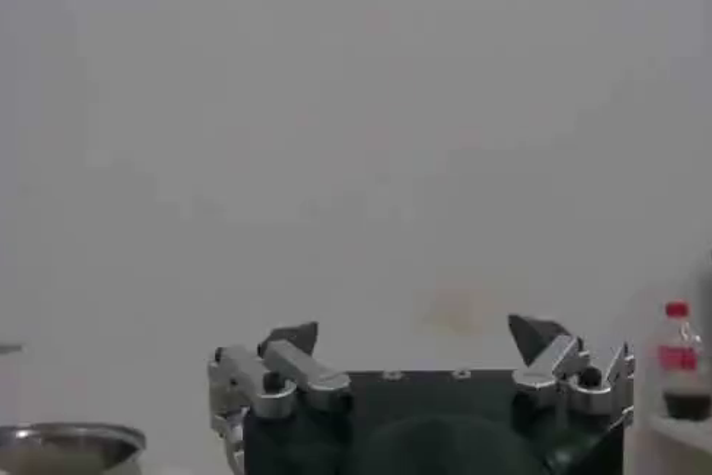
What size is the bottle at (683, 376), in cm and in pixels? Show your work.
True size ≈ 17.3 cm
Edges: (673, 301), (690, 419)
Apparent size = sqrt((690 - 673)^2 + (419 - 301)^2) = 119 px
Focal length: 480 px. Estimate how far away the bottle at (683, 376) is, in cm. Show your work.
Depth = focal length * true size / apparent size = 480 * 17.3 / 119 = 69.8 cm
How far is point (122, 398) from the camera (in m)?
0.664
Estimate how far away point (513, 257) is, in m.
0.781
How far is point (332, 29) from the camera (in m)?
0.752
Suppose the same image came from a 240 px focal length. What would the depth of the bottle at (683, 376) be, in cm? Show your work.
Depth = focal length * true size / apparent size = 240 * 17.3 / 119 = 34.9 cm
